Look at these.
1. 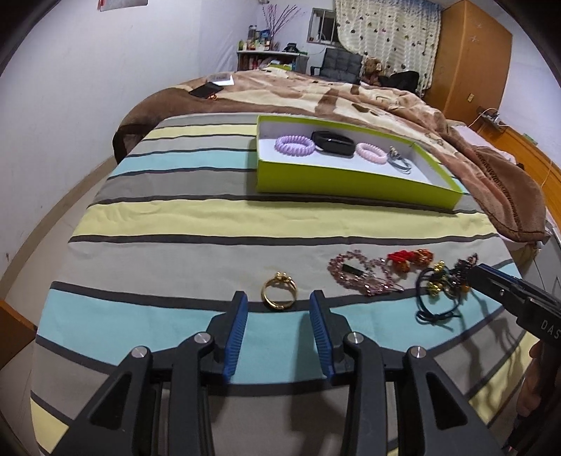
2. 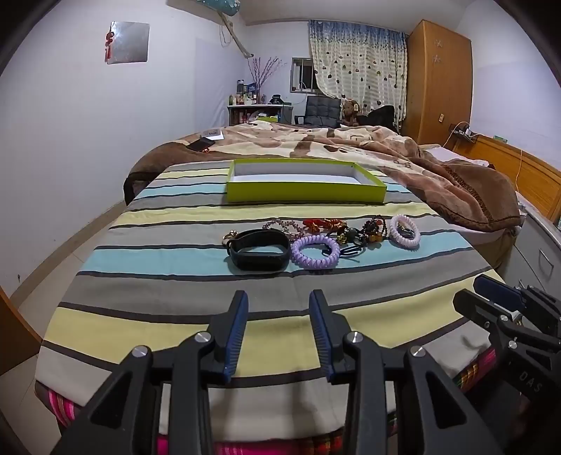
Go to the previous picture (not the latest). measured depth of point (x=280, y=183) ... 0.192 m
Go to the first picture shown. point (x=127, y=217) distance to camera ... 0.163 m
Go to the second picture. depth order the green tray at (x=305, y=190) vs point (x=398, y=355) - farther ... The green tray at (x=305, y=190)
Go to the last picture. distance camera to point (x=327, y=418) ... 0.096 m
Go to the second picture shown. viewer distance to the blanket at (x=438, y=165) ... 0.851 m
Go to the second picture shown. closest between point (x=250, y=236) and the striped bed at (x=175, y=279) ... The striped bed at (x=175, y=279)
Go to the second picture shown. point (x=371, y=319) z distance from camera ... 0.159 m
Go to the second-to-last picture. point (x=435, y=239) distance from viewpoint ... 0.185 m
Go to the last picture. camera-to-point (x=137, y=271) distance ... 0.194 m
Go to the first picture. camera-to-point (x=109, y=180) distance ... 0.198 m
